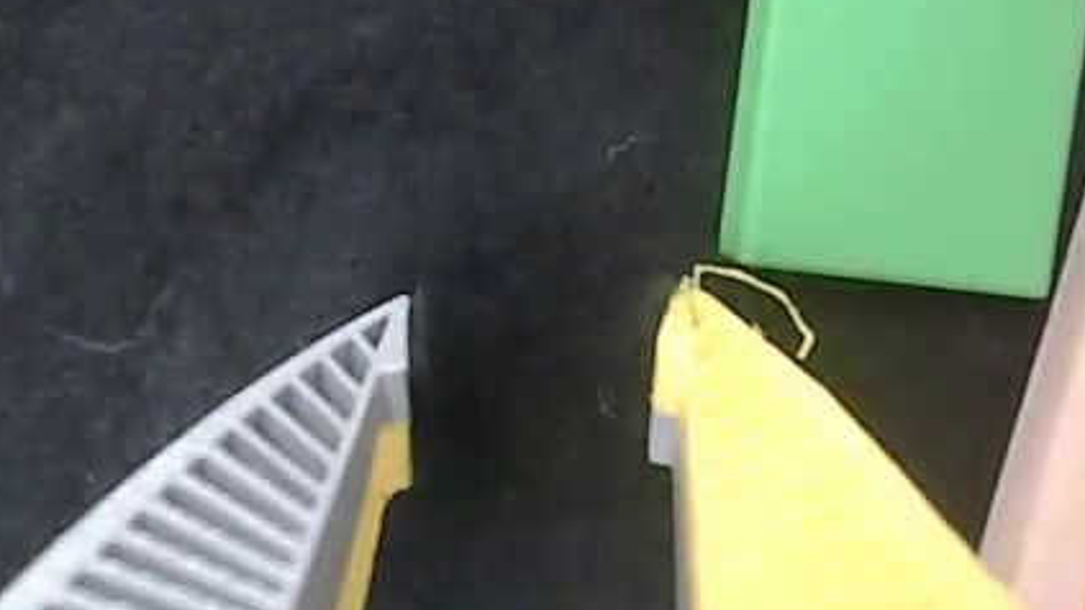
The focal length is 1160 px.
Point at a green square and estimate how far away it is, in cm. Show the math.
Location: (901, 106)
Opposite edges: (737, 96), (1070, 140)
Apparent size = √((1070 - 737)² + (140 - 96)²) = 336 px
Actual size ≈ 3.5 cm
Distance = focal length · actual size / apparent size = 1160 · 3.5 / 336 = 12.1 cm
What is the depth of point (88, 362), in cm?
12.7
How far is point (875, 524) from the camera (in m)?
0.090
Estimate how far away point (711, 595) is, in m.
0.086
